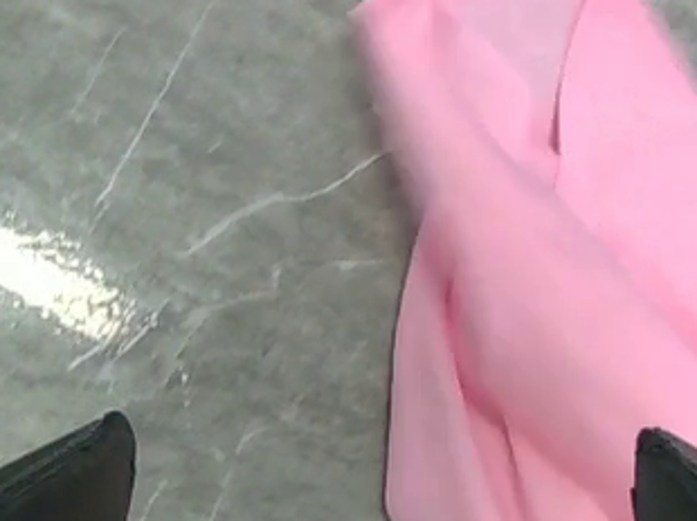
Relative to the camera, the spot at (369, 198) sits at a depth of 356 mm.
Relative to the camera, the spot at (158, 474) sits at a depth of 312 mm.
Relative to the camera, the spot at (318, 302) sits at a depth of 342 mm.
Relative to the camera, the spot at (648, 515) sits at a depth of 135 mm.
Relative to the camera, the spot at (378, 221) sits at a depth of 356 mm.
Relative to the camera, the spot at (531, 306) sits at a depth of 317 mm.
